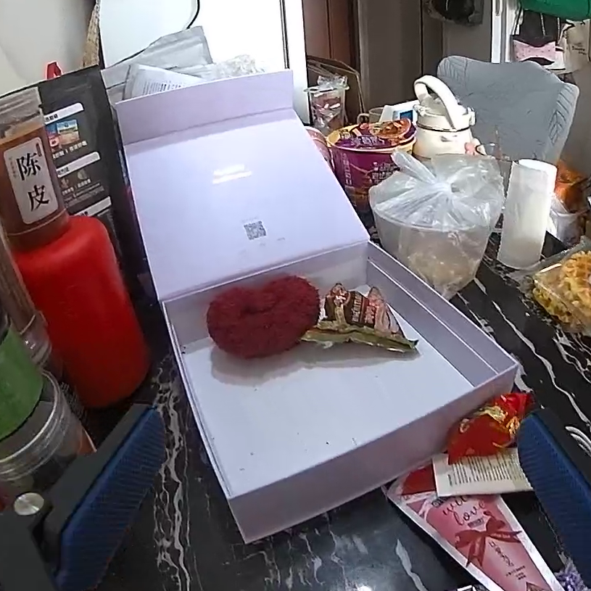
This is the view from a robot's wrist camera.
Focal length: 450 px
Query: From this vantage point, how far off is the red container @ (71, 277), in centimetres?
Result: About 29.0 centimetres.
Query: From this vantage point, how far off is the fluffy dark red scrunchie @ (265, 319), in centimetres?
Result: About 37.7 centimetres.
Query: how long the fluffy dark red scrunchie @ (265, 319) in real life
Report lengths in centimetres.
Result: It comes to about 10.0 centimetres.
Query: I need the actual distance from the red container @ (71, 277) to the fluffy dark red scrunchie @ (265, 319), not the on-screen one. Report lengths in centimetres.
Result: Around 16.5 centimetres, point to point.
